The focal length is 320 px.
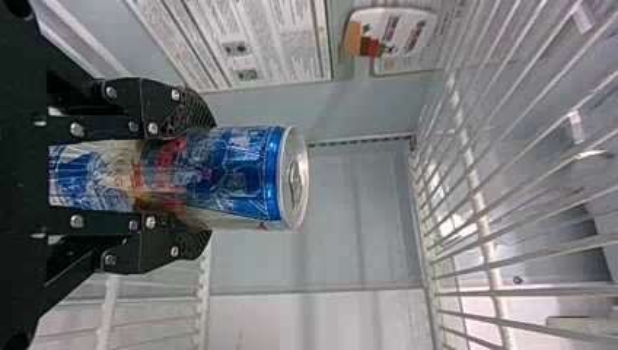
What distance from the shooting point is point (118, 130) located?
122mm

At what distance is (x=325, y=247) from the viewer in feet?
1.372

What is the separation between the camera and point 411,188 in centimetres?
42.0

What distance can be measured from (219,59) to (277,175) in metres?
0.182

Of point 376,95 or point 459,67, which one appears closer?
point 459,67

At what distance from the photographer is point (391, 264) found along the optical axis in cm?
40.1

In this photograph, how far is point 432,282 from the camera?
0.358 metres

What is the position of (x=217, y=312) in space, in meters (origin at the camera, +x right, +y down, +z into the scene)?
(-0.119, 0.172, 0.390)

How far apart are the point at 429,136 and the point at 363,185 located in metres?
0.125

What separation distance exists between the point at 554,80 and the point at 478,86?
0.294 ft

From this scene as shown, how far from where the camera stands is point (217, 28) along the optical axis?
24.9cm

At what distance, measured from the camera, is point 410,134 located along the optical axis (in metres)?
0.414

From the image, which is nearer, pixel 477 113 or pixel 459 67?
pixel 477 113

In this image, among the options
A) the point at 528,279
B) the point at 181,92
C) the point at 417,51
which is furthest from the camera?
the point at 528,279

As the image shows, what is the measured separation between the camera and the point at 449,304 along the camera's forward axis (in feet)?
1.065

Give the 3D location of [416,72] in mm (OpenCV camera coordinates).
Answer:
(98, -97, 301)

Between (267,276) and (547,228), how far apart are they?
13.82 inches
